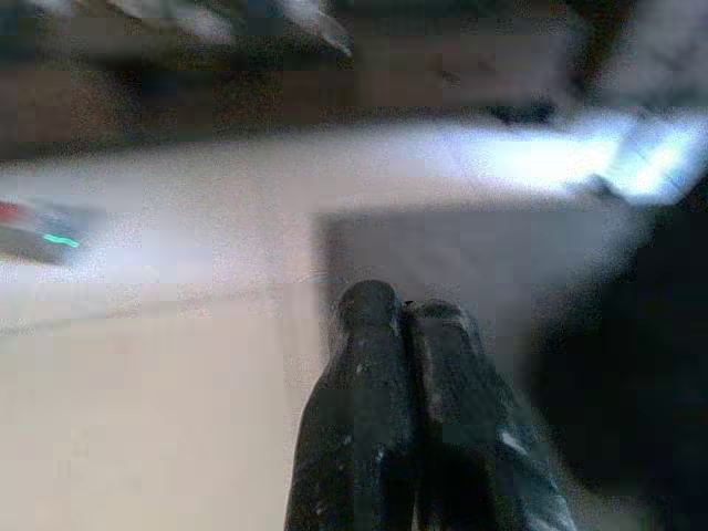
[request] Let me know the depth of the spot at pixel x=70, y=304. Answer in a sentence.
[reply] It's roughly 923 millimeters from the lens.
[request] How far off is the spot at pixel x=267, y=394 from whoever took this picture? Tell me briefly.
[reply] 843 millimeters.
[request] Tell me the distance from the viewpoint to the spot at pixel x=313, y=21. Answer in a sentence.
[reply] I'd say 968 millimeters.
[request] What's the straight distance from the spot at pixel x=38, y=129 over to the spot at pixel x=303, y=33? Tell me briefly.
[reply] 605 millimeters
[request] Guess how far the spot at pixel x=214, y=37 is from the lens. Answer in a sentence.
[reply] It's 925 millimeters away.
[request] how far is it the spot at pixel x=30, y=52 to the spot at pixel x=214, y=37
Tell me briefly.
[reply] Approximately 346 millimeters.
